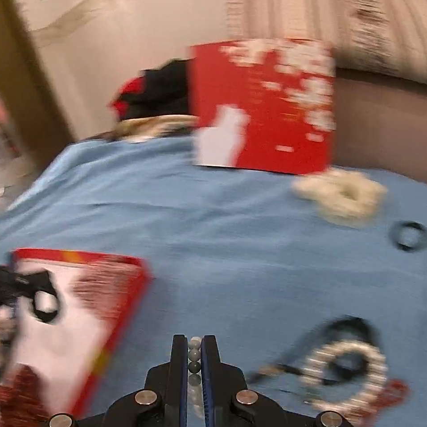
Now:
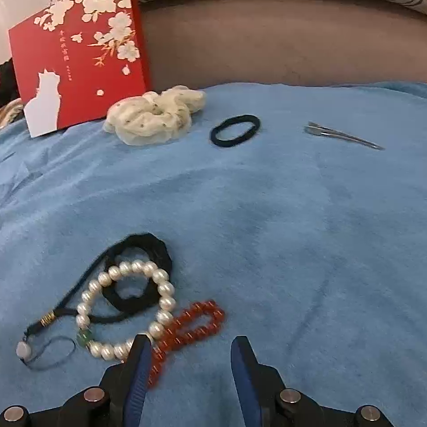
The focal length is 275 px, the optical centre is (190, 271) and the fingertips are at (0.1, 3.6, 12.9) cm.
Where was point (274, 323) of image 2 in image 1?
out of view
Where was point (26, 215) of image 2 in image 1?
[219, 256]
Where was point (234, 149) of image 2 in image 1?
[411, 256]
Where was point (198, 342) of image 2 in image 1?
[390, 408]
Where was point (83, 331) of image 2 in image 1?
[308, 389]
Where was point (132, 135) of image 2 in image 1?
[329, 212]
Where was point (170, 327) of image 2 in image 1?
[375, 395]
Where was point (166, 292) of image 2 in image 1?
[383, 371]
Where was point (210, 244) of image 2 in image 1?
[401, 338]
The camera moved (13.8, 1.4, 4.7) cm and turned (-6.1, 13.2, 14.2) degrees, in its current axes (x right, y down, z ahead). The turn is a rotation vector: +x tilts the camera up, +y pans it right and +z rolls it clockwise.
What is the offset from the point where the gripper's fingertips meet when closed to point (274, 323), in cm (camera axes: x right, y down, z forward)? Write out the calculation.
Match in image 1: out of view, so can't triangulate
Depth by eye ≈ 15.2 cm
Right of the camera ≈ 4.9 cm
Down from the camera ≈ 3.0 cm
Offset = (right, down, depth) - fingertips = (4.9, 3.0, 15.2) - (0.1, 3.6, 12.9) = (4.8, -0.6, 2.3) cm
Between the fingers? no
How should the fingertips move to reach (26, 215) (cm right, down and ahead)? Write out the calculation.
Match in image 1: (219, 256)
Lens distortion: too large to triangulate
Depth by eye ≈ 26.3 cm
Right of the camera ≈ -18.2 cm
Down from the camera ≈ -6.3 cm
Offset = (right, down, depth) - fingertips = (-18.2, -6.3, 26.3) - (0.1, 3.6, 12.9) = (-18.3, -9.9, 13.4) cm
Between the fingers? no
